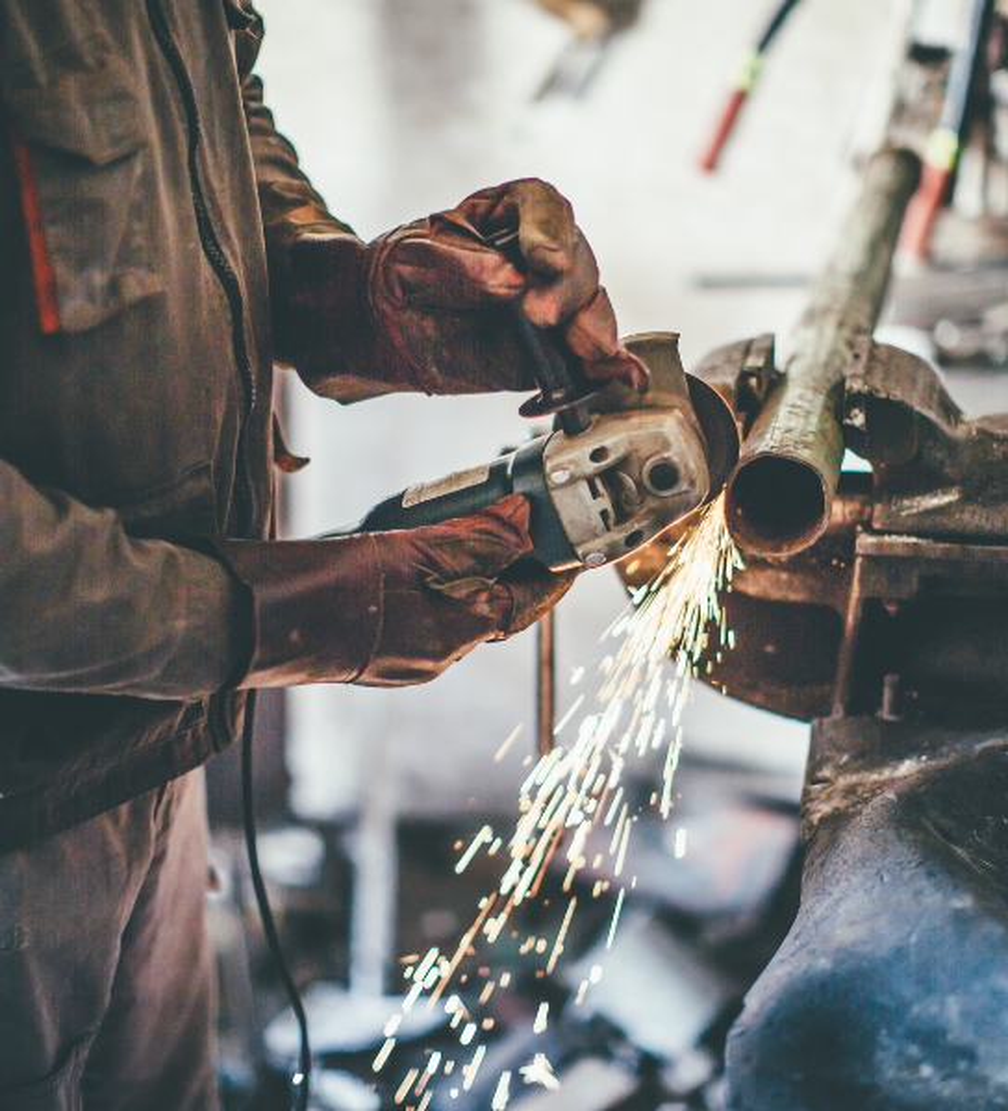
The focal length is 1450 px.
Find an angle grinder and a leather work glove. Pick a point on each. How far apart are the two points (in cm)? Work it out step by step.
Angle grinder: at (592, 460), depth ≈ 93.1 cm
Leather work glove: at (449, 300), depth ≈ 98.9 cm
Gap across the image ≈ 14.6 cm
Depth gap = 98.9 - 93.1 = 5.8 cm
Total distance = sqrt(gap across the image^2 + depth gap^2) = sqrt(14.6^2 + 5.8^2) = 15.7 cm
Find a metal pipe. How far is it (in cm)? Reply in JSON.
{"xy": [816, 376], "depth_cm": 104.6}
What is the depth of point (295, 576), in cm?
87.9
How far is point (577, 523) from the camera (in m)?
0.939
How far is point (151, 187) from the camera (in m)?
0.879
